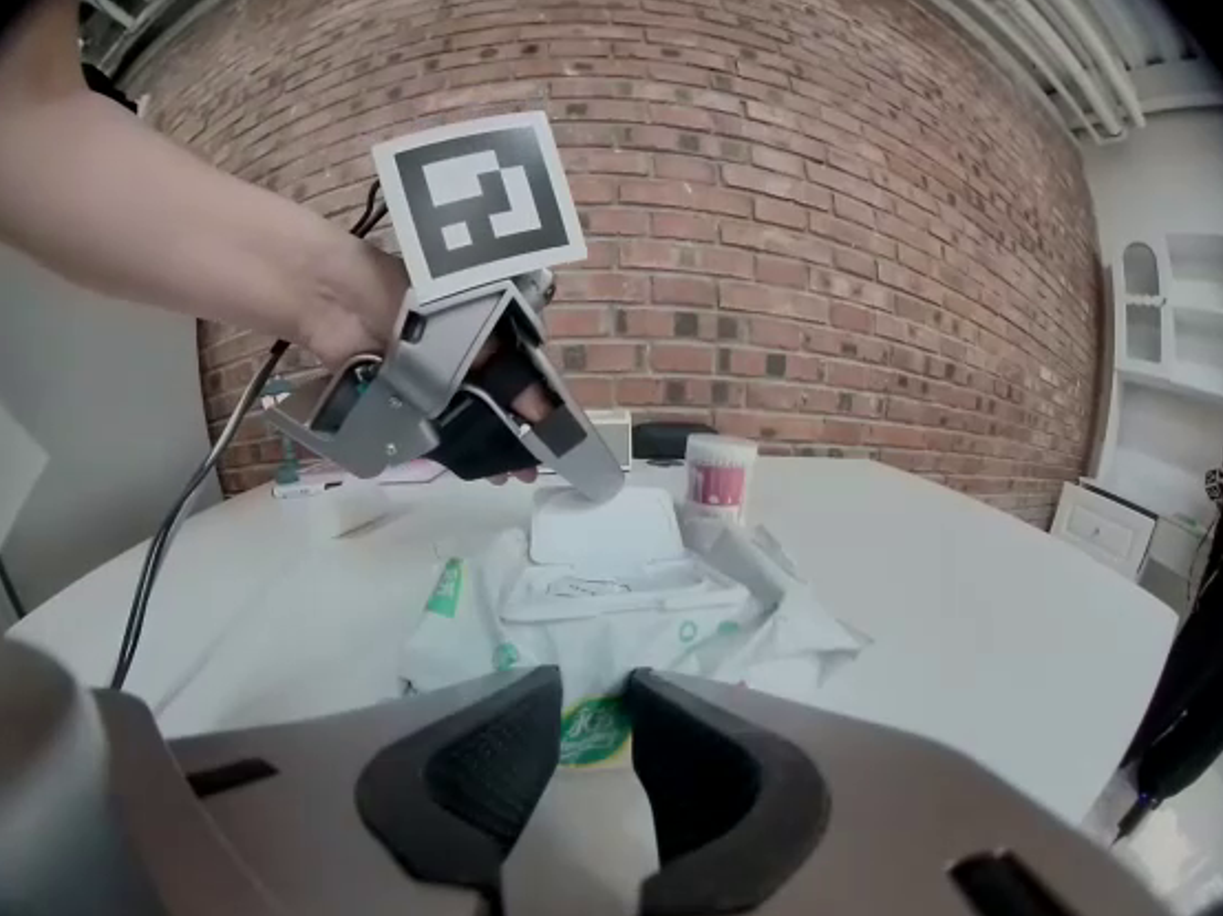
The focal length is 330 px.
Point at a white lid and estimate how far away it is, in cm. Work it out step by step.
Position in the image: (601, 533)
Edge pixels: (530, 536), (677, 530)
Size in pixels = √((677 - 530)² + (536 - 530)²) = 147 px
Real size ≈ 7.6 cm
Depth = focal length × real size / size in pixels = 330 × 7.6 / 147 = 17.1 cm
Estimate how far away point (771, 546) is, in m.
0.175
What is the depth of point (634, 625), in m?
0.117
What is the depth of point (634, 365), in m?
0.539
